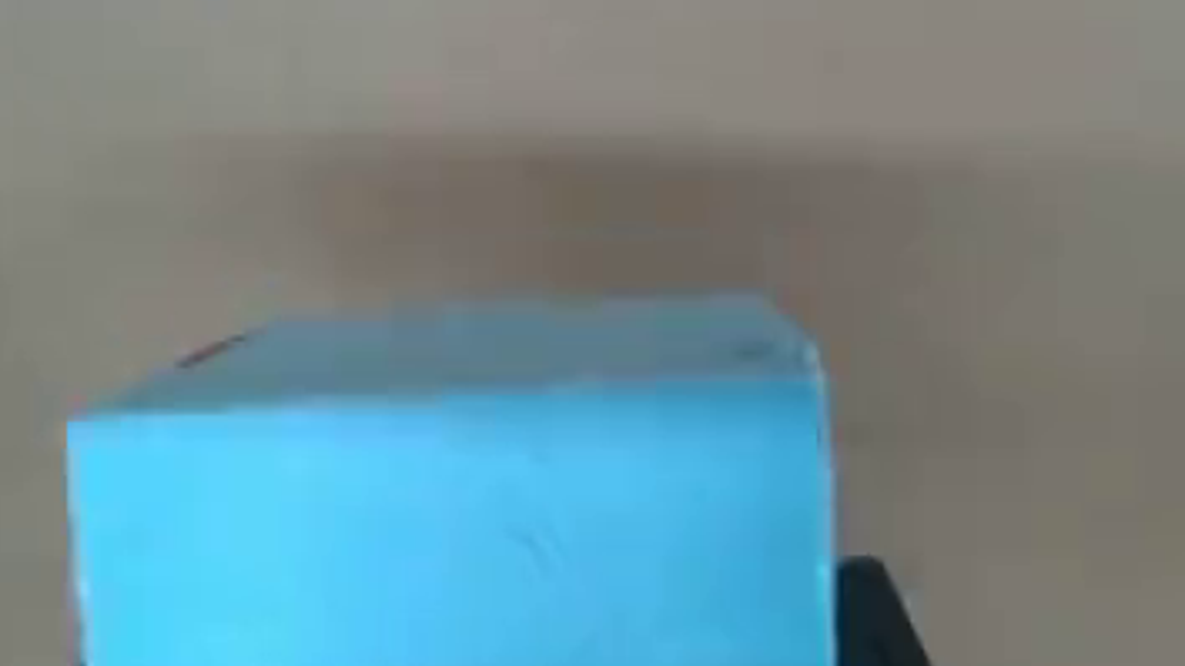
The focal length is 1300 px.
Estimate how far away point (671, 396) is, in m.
0.104
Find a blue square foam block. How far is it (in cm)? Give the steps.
Pixel: (456, 590)
Edges: (87, 661), (830, 635)
Span in the image = sqrt((830 - 87)^2 + (661 - 635)^2) = 743 px
True span ≈ 6.0 cm
Depth = focal length * true span / span in the image = 1300 * 6.0 / 743 = 10.5 cm
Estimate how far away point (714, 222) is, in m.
0.322
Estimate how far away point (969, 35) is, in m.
0.318
